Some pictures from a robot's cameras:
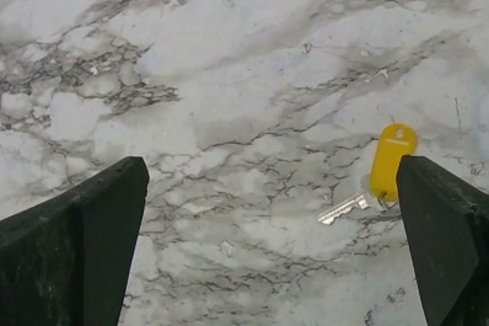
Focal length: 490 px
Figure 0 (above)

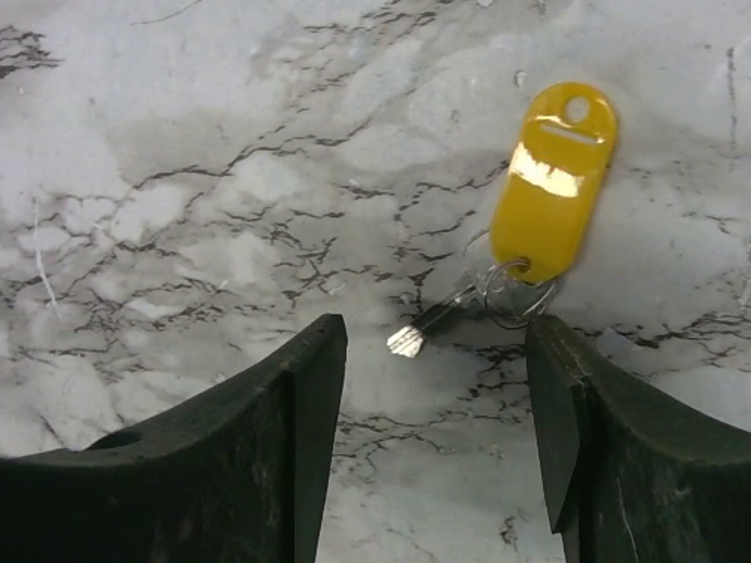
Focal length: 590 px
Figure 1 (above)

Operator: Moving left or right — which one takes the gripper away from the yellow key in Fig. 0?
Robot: Left
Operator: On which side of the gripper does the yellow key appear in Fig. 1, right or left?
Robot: Right
